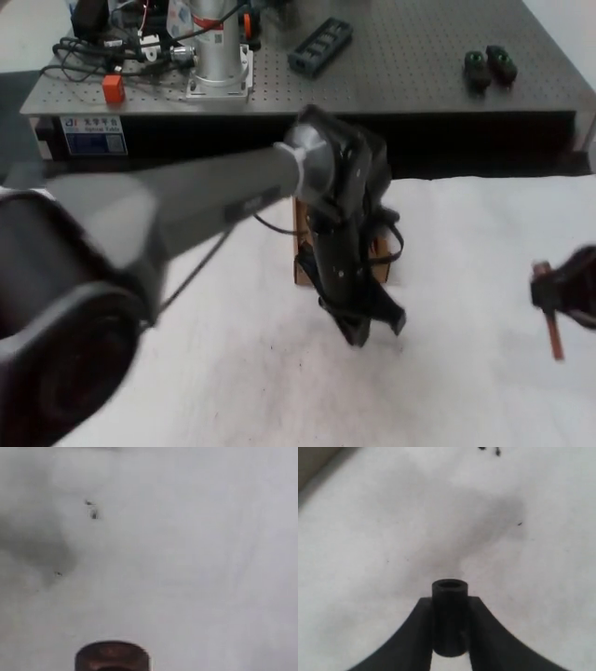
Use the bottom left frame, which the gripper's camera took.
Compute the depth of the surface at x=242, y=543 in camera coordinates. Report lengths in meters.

About 0.338m

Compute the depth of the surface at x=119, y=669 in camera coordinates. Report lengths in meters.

About 0.099m

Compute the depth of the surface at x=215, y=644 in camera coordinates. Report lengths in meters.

About 0.320m

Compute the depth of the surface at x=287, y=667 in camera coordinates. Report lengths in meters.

About 0.311m

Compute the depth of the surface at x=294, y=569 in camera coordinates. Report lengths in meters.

About 0.329m

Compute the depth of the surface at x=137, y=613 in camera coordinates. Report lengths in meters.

About 0.331m

